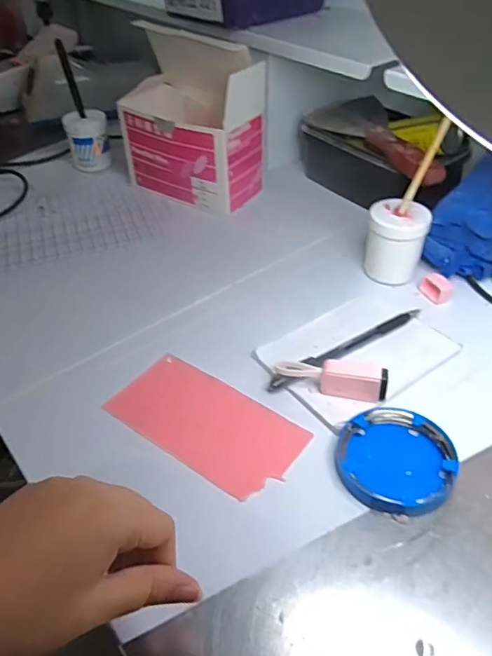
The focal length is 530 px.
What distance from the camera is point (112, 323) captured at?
1.624 feet

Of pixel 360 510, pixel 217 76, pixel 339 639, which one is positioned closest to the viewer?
pixel 339 639

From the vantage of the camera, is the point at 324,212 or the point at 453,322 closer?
the point at 453,322

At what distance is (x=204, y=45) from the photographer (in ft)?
1.854

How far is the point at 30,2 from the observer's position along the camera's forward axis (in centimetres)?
114.5

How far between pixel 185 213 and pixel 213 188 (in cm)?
4.8

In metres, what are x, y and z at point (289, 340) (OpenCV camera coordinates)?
(0.037, 0.011, 0.458)

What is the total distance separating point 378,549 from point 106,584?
173mm

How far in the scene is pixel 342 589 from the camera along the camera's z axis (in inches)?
12.02

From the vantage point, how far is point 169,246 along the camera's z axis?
589 millimetres

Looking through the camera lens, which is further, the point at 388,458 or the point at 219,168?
the point at 219,168

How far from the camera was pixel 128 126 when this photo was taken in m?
0.627

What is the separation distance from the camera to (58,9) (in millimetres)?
1155

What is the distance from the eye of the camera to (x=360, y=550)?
0.322 meters

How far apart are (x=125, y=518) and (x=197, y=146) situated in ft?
1.496

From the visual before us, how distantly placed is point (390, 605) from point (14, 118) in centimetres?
90.0

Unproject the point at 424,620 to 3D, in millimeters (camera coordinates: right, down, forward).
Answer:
(98, 161, 290)

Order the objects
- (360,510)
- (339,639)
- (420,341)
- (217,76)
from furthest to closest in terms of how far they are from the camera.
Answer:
(217,76)
(420,341)
(360,510)
(339,639)

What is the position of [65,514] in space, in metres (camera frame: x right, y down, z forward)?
(-0.074, 0.077, 0.217)

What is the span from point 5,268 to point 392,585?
1.568 ft

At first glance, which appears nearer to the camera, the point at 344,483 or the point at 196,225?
the point at 344,483

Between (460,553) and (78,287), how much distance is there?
40.8 cm

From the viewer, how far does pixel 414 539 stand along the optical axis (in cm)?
32.5
